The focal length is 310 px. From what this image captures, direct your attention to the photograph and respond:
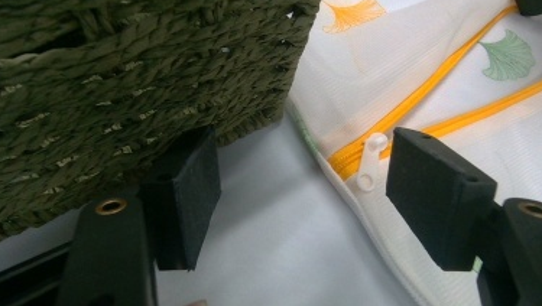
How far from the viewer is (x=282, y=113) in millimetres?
138

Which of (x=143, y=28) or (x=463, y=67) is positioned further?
(x=463, y=67)

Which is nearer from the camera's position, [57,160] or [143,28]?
[143,28]

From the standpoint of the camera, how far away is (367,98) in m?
0.156

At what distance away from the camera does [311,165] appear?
5.35 inches

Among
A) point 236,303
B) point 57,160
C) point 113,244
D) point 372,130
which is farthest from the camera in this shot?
point 372,130

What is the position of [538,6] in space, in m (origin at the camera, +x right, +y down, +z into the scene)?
(0.176, -0.096, 0.199)

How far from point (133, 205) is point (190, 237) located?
1.6 centimetres

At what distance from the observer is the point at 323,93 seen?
0.506 feet

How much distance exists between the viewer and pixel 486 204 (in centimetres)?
7.1

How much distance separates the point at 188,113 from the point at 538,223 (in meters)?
0.097

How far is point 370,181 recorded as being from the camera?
13.6 centimetres

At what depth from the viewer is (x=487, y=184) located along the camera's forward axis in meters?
0.070

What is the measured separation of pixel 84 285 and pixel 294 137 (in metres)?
0.101

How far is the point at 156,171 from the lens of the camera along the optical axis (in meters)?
0.078

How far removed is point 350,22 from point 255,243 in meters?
0.135

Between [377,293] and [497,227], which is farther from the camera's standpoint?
[377,293]

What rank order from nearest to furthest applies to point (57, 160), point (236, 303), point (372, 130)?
point (57, 160) < point (236, 303) < point (372, 130)

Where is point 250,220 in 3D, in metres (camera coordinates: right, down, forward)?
(-0.008, 0.026, 0.122)

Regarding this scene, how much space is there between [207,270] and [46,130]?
66 millimetres

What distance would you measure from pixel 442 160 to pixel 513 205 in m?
0.018

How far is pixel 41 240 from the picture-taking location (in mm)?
109

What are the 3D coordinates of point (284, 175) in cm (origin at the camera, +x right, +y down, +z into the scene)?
(0.6, 0.9, 13.2)
